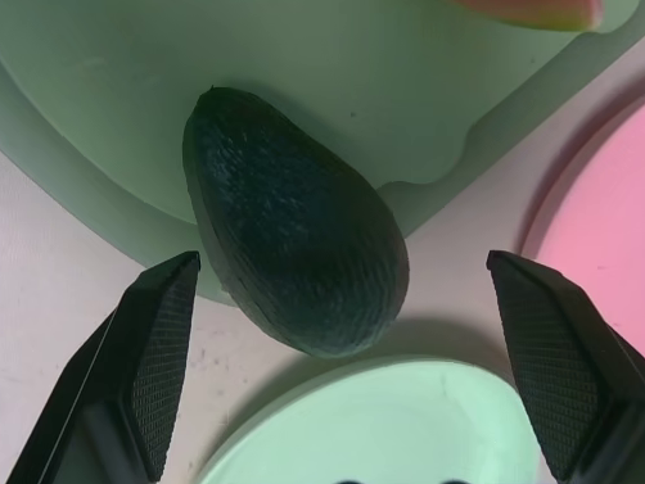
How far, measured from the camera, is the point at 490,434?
256 mm

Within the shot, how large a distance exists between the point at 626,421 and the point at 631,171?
7.32 inches

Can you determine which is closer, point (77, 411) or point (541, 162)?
point (77, 411)

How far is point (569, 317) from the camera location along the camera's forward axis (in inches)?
3.72

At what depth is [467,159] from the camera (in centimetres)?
20.7

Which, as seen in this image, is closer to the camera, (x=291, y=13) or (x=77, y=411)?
(x=77, y=411)

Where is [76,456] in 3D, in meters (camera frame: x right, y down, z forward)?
(-0.036, 0.031, 0.072)

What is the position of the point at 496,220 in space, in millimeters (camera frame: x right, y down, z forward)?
(75, -10, 222)

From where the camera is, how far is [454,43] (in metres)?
0.190

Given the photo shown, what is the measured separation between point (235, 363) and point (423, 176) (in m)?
0.108

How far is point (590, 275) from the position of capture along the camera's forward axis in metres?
0.240

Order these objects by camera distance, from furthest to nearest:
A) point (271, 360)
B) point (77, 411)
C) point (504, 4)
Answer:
1. point (271, 360)
2. point (504, 4)
3. point (77, 411)

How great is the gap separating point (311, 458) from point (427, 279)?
0.318 ft

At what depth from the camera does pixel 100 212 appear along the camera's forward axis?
6.79 inches

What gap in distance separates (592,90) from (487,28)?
2.32 inches

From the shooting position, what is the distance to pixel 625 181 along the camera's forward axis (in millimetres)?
229

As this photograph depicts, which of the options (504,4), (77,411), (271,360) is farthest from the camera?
(271,360)

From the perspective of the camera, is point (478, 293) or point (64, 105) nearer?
point (64, 105)

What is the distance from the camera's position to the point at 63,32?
0.150 m

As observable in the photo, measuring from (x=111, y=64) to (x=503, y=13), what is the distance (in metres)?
0.121

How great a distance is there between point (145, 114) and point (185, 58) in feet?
0.075

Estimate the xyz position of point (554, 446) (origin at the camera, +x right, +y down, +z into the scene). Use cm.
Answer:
(4.3, 3.8, 9.5)

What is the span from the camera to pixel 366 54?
18.2cm
